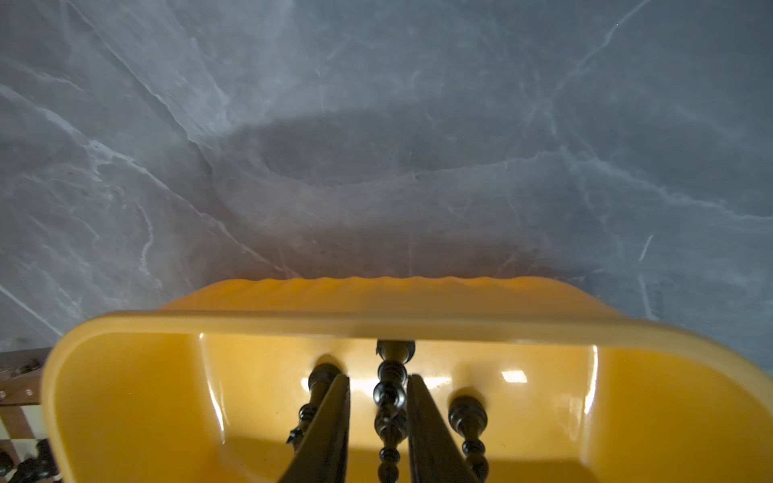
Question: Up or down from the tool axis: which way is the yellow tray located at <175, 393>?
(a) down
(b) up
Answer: a

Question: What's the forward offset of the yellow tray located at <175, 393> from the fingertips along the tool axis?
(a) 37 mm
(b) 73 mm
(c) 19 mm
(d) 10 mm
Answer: a

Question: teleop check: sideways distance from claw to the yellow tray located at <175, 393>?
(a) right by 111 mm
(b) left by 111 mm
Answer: b

